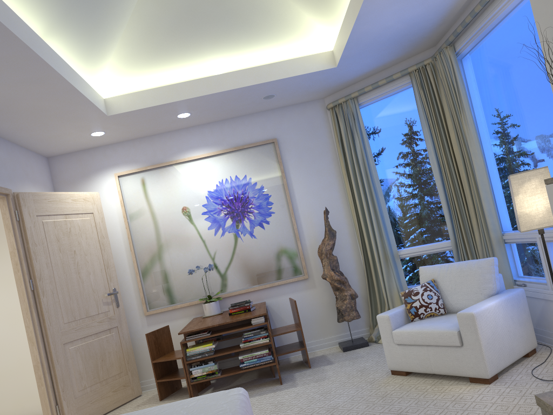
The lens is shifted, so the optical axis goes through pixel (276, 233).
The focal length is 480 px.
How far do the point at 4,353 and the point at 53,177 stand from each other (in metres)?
1.81

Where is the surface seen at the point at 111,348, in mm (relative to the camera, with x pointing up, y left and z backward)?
(-1068, 1525, -4421)

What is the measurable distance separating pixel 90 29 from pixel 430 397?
11.0ft

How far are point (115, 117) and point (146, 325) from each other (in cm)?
204

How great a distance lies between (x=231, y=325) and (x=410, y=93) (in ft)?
8.71

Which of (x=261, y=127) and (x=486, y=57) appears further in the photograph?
(x=261, y=127)

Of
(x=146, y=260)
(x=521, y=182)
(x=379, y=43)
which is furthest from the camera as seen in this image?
(x=146, y=260)

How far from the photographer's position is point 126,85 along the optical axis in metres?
4.11

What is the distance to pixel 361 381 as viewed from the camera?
3544mm

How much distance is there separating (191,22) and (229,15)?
0.98ft

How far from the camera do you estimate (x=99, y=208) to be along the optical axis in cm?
464

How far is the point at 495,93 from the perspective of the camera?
3529mm

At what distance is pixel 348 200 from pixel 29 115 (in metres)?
2.94

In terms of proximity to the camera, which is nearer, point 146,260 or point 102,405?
point 102,405

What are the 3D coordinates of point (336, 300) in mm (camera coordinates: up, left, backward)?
(-660, -589, -4675)

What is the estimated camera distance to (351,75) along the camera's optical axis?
14.5 feet

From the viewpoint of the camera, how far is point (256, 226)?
4.86 m

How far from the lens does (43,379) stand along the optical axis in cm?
383

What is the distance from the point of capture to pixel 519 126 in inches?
131

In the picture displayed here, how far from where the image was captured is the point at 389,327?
11.3ft

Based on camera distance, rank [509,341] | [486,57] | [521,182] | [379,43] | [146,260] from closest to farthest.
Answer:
[521,182], [509,341], [486,57], [379,43], [146,260]

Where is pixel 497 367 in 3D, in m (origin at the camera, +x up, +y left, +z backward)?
(-0.83, -1.37, -2.96)

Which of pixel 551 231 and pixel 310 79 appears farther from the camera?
pixel 310 79
